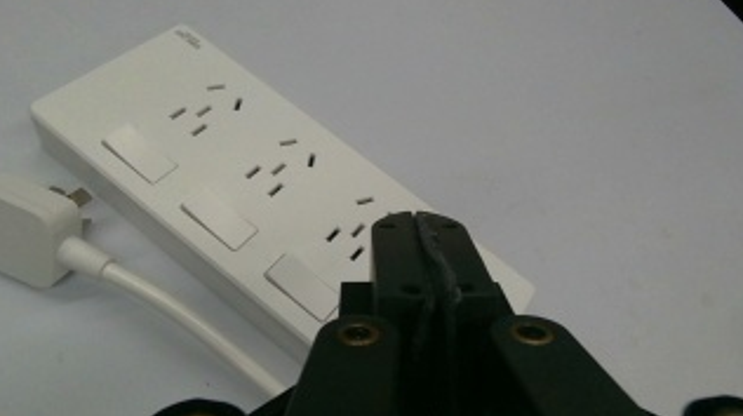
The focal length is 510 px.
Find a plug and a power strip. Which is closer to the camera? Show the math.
Plug: at (19, 217), depth ≈ 17.5 cm
Power strip: at (231, 177), depth ≈ 21.3 cm
Compare the depths: 17.5 < 21.3
Answer: plug
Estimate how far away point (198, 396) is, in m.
0.193
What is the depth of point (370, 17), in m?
0.320
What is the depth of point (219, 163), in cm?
21.5
